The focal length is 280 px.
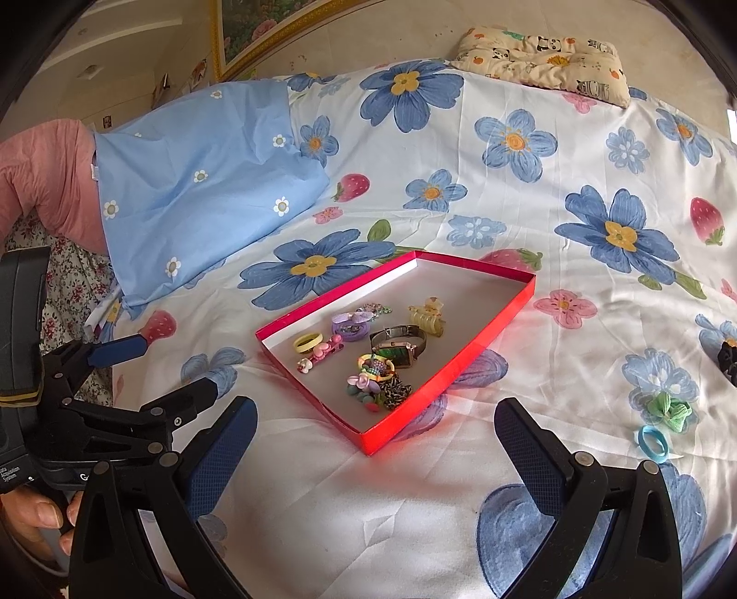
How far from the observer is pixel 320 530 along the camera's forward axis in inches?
5.08

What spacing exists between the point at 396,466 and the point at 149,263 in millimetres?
684

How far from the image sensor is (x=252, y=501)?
147 millimetres

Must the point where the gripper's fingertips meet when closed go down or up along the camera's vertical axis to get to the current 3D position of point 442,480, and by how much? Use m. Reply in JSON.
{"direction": "down", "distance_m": 0.066}

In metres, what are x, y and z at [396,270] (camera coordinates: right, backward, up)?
(0.035, -0.444, 0.071)

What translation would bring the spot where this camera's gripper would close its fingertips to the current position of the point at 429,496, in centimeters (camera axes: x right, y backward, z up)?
(3.1, -1.1, -6.9)

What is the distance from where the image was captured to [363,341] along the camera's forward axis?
314 mm

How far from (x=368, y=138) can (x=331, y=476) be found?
29.31 inches

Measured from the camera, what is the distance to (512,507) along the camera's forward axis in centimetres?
12.3

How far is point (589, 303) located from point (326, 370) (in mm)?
327

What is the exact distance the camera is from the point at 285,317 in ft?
1.139

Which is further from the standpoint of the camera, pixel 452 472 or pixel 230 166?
pixel 230 166

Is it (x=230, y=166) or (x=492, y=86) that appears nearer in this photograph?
(x=492, y=86)

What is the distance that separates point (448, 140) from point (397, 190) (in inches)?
7.10

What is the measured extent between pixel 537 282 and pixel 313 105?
804 millimetres

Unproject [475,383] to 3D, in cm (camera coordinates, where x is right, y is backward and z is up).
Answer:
(8.6, -22.6, -5.7)

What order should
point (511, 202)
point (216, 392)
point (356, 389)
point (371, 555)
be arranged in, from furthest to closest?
point (511, 202) > point (356, 389) > point (216, 392) > point (371, 555)

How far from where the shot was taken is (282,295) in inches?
17.23

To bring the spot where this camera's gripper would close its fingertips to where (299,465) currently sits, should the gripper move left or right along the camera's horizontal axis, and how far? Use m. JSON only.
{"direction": "left", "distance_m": 0.052}

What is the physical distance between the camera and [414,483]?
0.500 feet

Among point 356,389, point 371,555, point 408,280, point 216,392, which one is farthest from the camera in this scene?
point 408,280

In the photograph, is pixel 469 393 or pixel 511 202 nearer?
pixel 469 393

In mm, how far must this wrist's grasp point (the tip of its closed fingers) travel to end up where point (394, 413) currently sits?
64

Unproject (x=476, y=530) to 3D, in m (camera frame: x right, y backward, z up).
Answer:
(0.055, -0.114, -0.117)

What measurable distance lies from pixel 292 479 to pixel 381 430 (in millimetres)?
70

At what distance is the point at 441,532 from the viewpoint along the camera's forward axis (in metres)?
0.118

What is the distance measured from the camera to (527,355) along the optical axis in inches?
9.66
